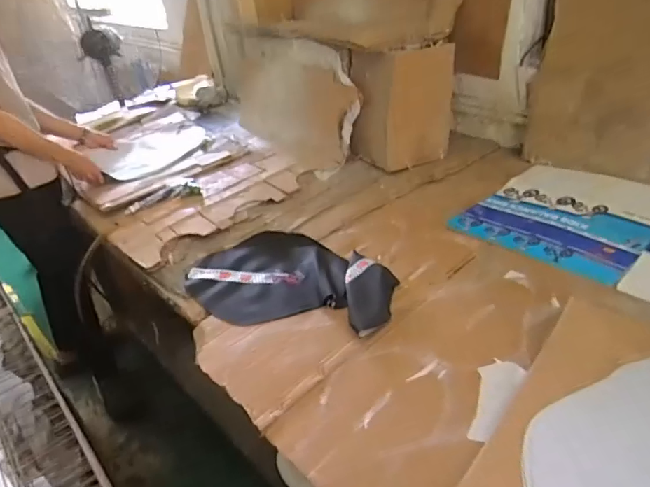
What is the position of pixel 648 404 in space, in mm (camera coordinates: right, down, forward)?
(483, 240, 736)

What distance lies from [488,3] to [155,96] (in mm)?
1457

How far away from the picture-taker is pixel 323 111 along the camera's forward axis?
163.4cm

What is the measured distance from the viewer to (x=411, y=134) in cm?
149.1

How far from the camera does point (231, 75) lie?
82.54 inches

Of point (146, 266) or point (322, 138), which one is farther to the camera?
point (322, 138)

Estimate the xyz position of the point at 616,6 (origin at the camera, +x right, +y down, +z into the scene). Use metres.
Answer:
(0.766, -0.624, 1.300)

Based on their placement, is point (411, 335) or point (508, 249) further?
point (508, 249)

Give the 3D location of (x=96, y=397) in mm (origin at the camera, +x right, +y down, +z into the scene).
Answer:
(-832, 559, 1797)

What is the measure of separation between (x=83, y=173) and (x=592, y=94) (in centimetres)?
157.8

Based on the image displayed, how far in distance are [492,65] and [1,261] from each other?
2.337m

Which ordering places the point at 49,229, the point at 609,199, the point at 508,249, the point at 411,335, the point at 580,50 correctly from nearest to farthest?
the point at 411,335, the point at 508,249, the point at 609,199, the point at 580,50, the point at 49,229

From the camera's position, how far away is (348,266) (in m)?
1.190

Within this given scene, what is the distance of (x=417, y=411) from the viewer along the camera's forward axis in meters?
0.882

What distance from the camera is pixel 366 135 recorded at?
5.064ft

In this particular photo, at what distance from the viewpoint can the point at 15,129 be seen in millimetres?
1455

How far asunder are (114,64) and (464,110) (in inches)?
65.26

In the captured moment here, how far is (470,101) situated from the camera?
1.688 metres

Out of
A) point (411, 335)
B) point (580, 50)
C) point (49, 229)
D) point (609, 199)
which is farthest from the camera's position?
point (49, 229)

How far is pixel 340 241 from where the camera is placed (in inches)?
52.11

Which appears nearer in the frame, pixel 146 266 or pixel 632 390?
pixel 632 390

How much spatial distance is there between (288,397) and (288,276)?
33.9 cm

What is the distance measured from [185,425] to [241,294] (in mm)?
713
